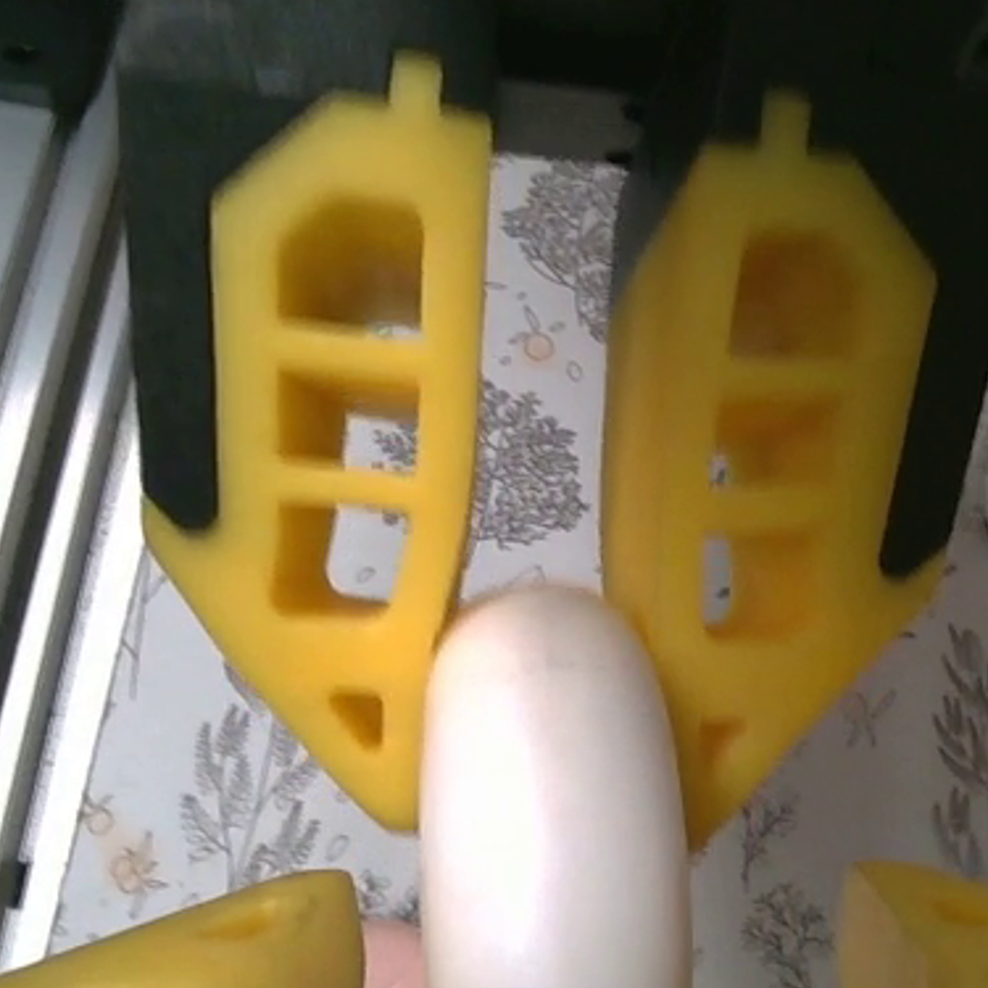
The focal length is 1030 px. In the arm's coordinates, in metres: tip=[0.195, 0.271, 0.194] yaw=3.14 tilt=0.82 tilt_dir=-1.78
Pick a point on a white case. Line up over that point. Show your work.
White case: pixel (557, 868)
Where the gripper would land: (603, 915)
Gap right in the picture ≈ -0.010 m
Gap up in the picture ≈ 0.003 m
Picture right, in the arm's axes = (cos(yaw), sin(yaw)) = (cos(3.14), sin(3.14)) = (-1.000, 0.002)
Picture up, in the arm's axes = (-sin(yaw), cos(yaw)) = (-0.002, -1.000)
Move = gap right * picture right + gap up * picture up = -0.010 * (-1.000, 0.002) + 0.003 * (-0.002, -1.000) = (0.010, -0.003) m
Goal = tip + move = (0.195, 0.271) + (0.010, -0.003) = (0.205, 0.268) m
Distance to move = sqrt(0.010^2 + (-0.003)^2) = 0.010 m
Lined up before the move (within 0.02 m)? 0.010 < 0.02, so yes
